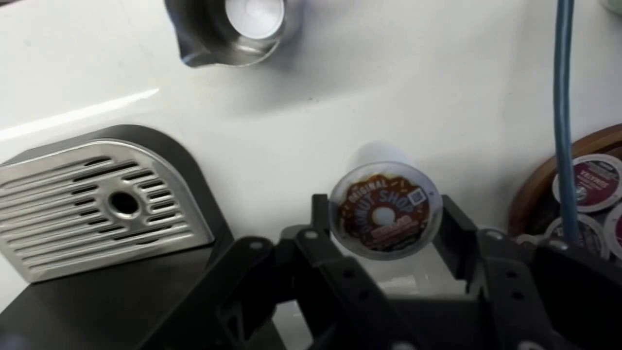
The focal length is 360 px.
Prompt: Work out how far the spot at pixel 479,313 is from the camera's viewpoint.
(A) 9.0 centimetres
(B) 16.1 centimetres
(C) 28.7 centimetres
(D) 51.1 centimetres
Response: A

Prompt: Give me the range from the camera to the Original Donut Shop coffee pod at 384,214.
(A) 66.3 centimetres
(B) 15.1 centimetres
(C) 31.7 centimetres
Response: B

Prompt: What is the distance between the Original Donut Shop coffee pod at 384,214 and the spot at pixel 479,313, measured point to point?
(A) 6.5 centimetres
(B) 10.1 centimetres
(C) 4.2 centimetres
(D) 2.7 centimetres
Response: A

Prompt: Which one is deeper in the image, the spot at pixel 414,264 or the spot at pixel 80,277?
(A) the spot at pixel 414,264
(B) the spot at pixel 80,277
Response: A

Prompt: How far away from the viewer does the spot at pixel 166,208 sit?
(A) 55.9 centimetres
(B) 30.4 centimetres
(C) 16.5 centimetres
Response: B

